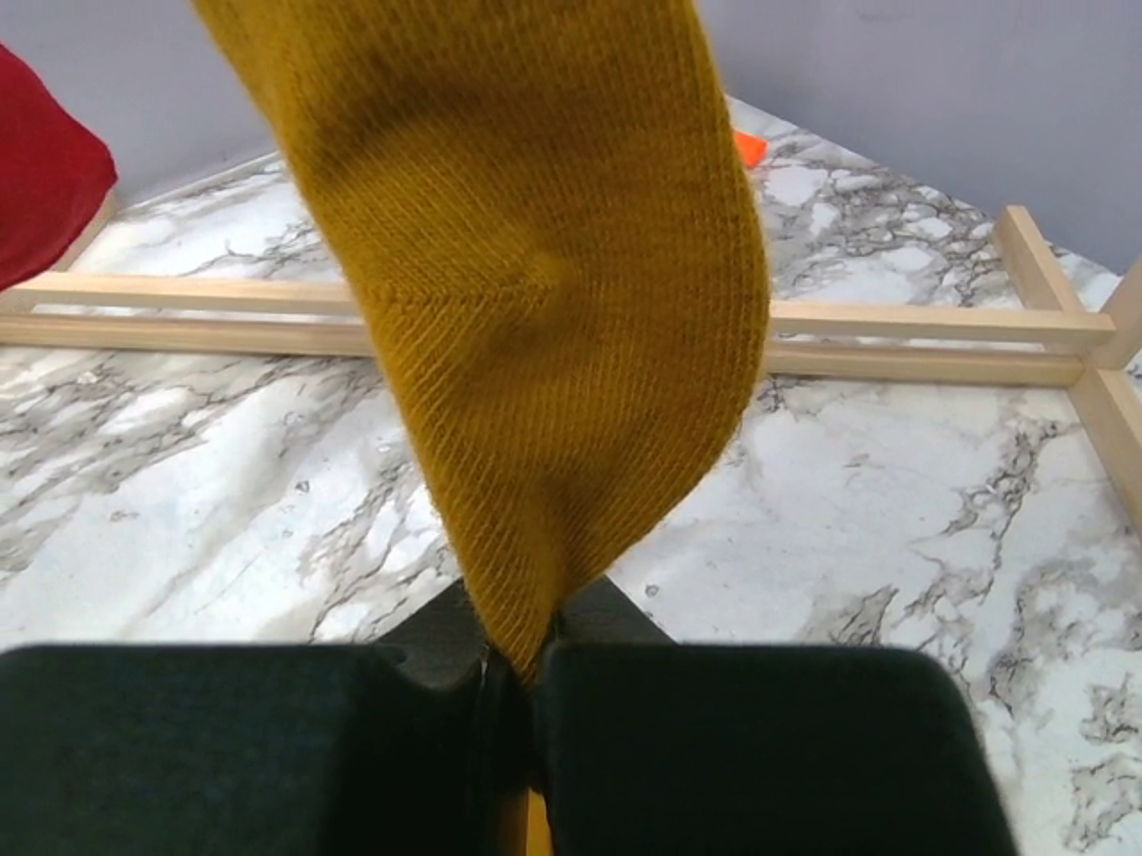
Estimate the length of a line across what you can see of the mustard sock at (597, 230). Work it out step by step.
Actual size ≈ 4.1 cm
Opposite edges: (371, 335), (739, 165)
Size in the image = √((739 - 371)² + (335 - 165)²) = 405 px
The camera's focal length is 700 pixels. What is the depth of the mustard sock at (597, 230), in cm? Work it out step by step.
Distance = focal length × actual size / size in the image = 700 × 4.1 / 405 = 7.1 cm
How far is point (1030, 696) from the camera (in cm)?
26.3
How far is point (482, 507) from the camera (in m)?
0.08
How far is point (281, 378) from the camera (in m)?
0.37
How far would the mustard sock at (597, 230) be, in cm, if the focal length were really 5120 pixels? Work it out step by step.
Distance = focal length × actual size / size in the image = 5120 × 4.1 / 405 = 51.8 cm
